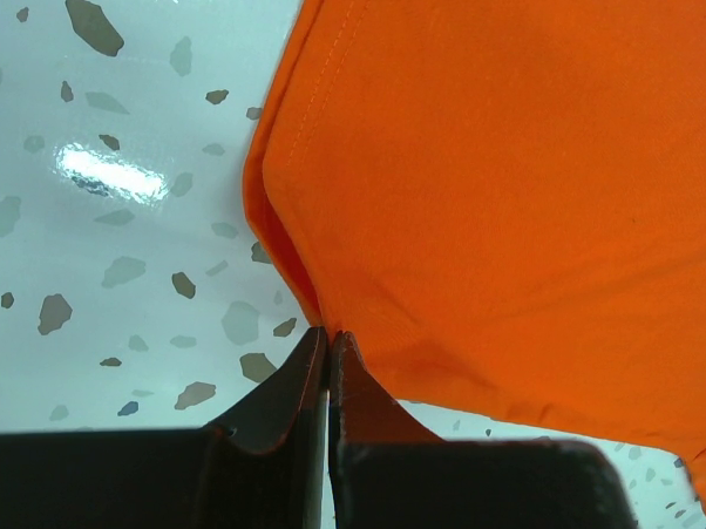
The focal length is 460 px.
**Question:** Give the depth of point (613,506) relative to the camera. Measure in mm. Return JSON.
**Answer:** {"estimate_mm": 30}

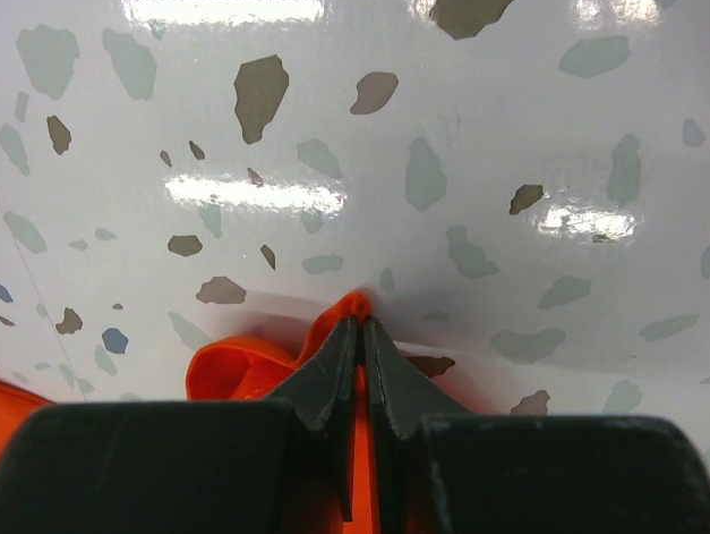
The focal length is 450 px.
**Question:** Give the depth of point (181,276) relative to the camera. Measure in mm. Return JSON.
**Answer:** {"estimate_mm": 162}

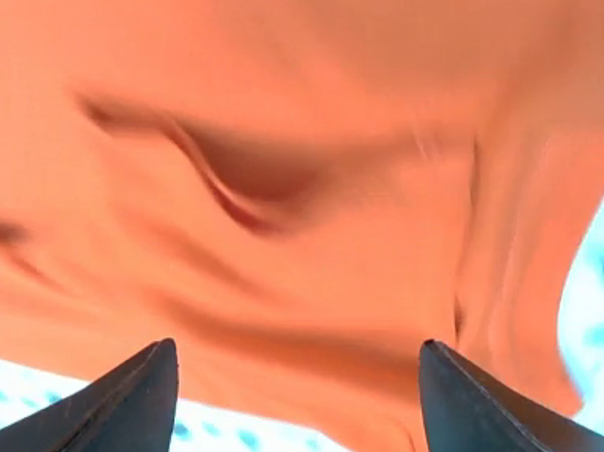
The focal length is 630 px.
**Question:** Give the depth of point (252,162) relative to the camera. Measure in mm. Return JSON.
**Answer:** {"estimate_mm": 222}

